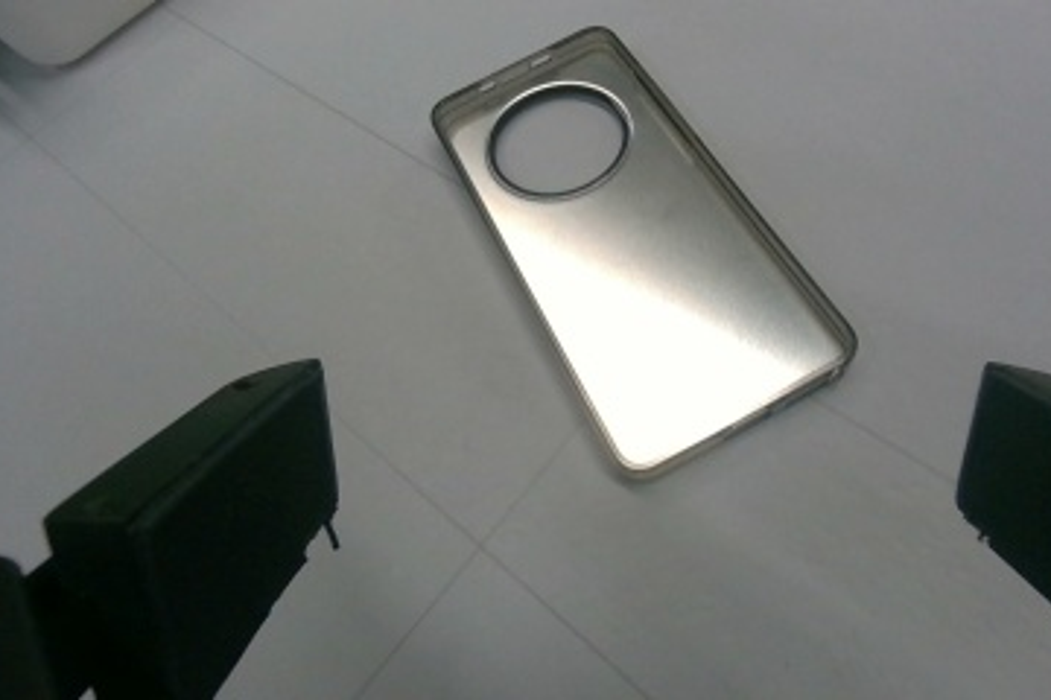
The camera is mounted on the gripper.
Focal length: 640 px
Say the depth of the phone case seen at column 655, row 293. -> approximately 8.2 in
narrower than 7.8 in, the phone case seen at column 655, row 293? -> yes
